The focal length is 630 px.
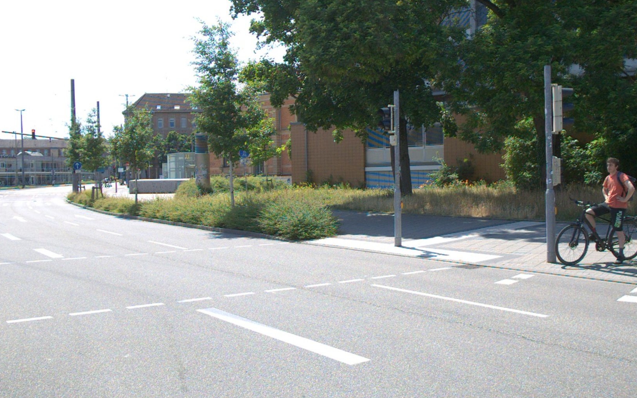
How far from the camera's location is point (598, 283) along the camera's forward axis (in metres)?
9.71

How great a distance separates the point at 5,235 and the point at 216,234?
672cm

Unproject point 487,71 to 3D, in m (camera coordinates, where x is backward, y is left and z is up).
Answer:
(-20.12, -5.43, 3.91)

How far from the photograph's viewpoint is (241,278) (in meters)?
10.6

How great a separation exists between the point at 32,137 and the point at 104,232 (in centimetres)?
4195

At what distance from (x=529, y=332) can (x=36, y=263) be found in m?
9.78

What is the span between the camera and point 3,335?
645 cm

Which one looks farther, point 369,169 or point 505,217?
point 369,169

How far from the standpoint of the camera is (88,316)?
745 cm

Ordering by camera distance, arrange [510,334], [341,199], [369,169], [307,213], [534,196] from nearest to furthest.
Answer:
[510,334] → [307,213] → [534,196] → [341,199] → [369,169]

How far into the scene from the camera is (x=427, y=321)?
707 centimetres

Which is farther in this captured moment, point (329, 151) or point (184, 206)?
point (329, 151)

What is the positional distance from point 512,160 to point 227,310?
90.0 feet

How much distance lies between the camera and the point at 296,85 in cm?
2593

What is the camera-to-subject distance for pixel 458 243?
48.8 feet

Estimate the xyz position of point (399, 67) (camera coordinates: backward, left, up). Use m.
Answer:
(-21.16, -2.72, 4.24)

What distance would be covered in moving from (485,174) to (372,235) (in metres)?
20.8

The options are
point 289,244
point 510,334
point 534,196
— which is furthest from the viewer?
point 534,196

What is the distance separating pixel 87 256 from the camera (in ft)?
46.1

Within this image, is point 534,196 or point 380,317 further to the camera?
point 534,196

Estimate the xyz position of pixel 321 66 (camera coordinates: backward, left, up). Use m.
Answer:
(-20.66, -0.10, 4.16)

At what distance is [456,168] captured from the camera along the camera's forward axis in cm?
3715

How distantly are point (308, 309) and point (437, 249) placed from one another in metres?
6.84
